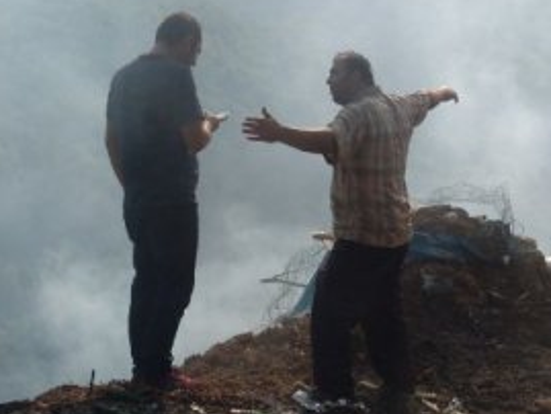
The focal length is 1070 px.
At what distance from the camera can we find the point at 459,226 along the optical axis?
8.29 metres

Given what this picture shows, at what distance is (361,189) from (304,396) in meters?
1.12

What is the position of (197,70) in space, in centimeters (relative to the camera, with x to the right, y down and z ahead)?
(-200, -353, 2823)

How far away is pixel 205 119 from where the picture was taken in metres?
5.40

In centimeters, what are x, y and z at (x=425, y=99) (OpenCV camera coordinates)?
(79, -57, 561)

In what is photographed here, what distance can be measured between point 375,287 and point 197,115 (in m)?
1.25

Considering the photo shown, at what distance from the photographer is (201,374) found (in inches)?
269

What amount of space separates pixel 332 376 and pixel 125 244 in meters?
19.9

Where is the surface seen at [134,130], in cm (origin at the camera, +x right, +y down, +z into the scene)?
(-69, -38, 537)

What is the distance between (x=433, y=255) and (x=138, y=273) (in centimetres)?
306

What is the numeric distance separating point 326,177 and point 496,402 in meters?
21.6

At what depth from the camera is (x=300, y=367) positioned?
6.52 metres

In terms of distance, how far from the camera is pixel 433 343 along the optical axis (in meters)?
7.01

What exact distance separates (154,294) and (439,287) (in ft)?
9.42

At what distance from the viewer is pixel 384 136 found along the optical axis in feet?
17.1

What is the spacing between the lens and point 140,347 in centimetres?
545

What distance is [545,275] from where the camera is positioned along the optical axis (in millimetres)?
8095

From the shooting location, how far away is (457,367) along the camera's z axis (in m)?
6.72
